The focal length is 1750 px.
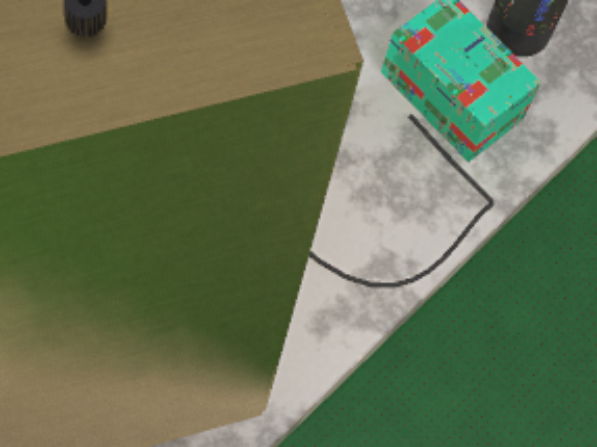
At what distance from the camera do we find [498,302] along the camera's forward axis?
241.8 cm

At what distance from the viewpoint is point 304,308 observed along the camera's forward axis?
149.0 centimetres

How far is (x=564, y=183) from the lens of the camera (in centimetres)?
249.9

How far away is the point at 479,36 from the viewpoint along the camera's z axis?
1525 millimetres

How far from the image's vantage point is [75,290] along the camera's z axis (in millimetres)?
1055

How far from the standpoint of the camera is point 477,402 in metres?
2.358

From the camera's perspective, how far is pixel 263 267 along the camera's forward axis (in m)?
1.122

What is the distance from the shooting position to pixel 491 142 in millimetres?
1562
